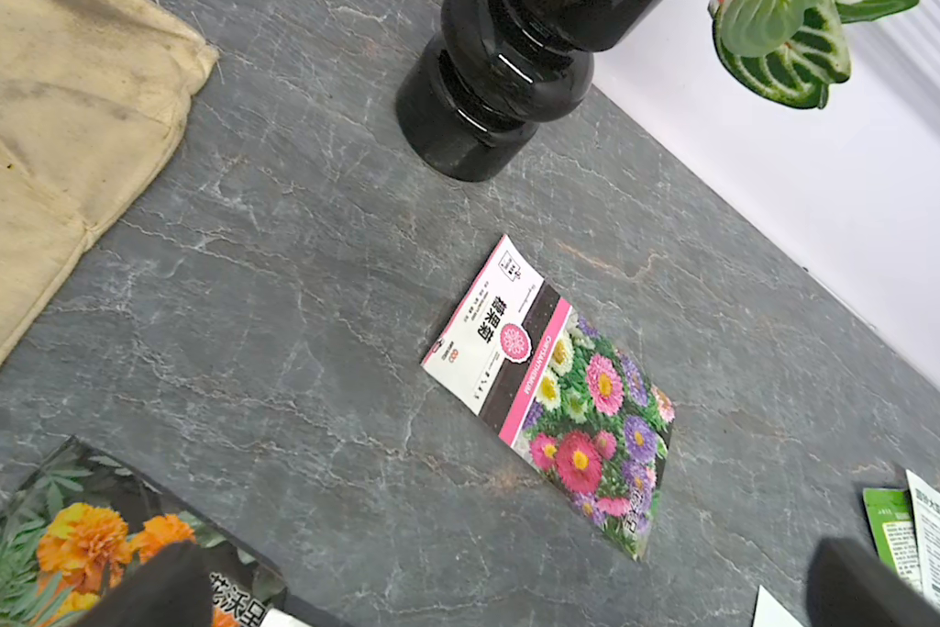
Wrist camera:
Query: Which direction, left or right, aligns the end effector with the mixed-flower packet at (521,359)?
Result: right
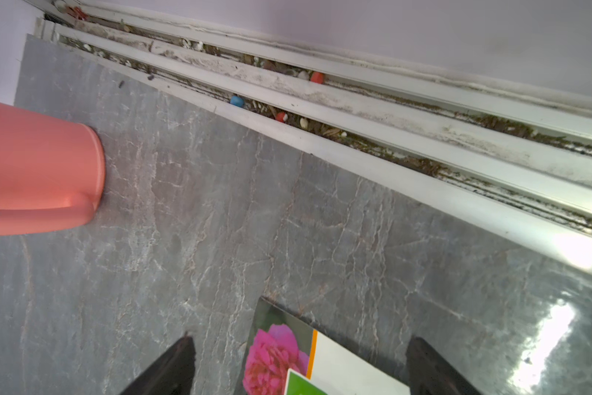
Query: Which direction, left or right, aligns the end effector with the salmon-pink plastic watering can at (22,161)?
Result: left
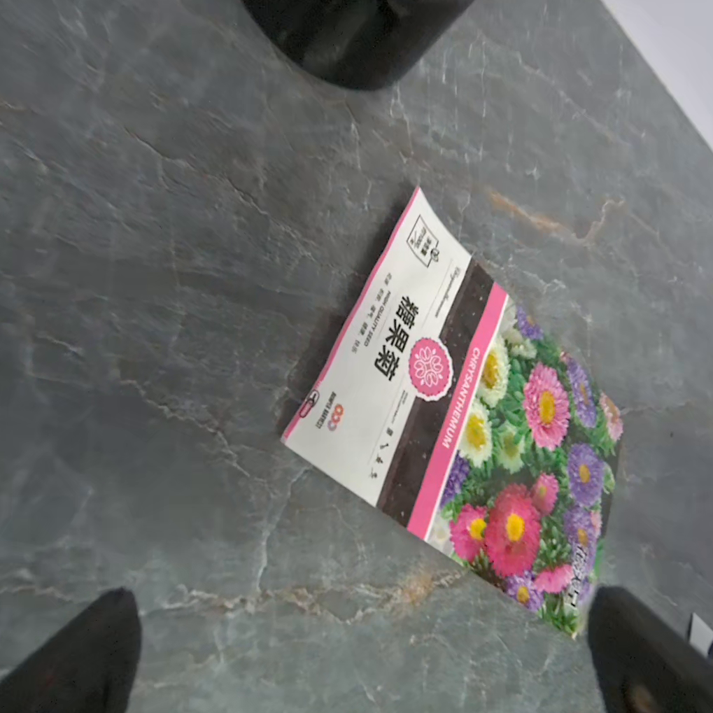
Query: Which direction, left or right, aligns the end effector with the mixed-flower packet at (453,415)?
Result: right
